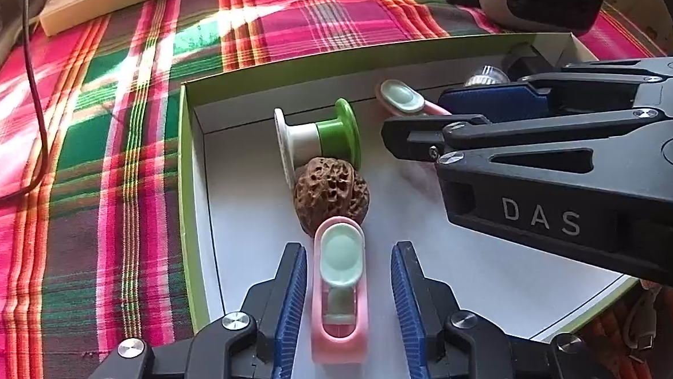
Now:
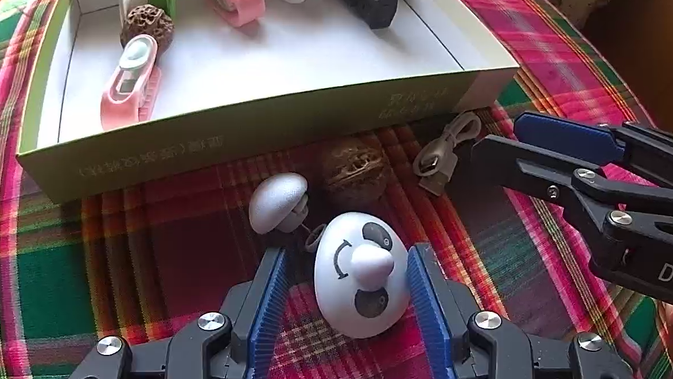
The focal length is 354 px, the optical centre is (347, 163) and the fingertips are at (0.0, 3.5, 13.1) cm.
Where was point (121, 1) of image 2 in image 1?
[283, 143]
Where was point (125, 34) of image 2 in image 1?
[308, 210]
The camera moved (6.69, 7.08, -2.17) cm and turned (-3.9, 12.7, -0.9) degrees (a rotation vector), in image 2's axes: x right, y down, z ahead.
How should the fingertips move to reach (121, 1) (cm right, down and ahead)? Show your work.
Match in image 1: (283, 143)
Lens distortion: too large to triangulate
Depth by eye: about 14.3 cm
Right of the camera: about -11.8 cm
Down from the camera: about -8.4 cm
Offset = (right, down, depth) - fingertips = (-11.8, -8.4, 14.3) - (0.0, 3.5, 13.1) = (-11.8, -11.9, 1.2) cm
Is that point where the fingertips would close? no
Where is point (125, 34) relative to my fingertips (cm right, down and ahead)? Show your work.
Match in image 1: (308, 210)
Lens distortion: too large to triangulate
Depth by eye: about 14.0 cm
Right of the camera: about -10.8 cm
Down from the camera: about -6.3 cm
Offset = (right, down, depth) - fingertips = (-10.8, -6.3, 14.0) - (0.0, 3.5, 13.1) = (-10.8, -9.8, 0.9) cm
Is that point where the fingertips would close? no
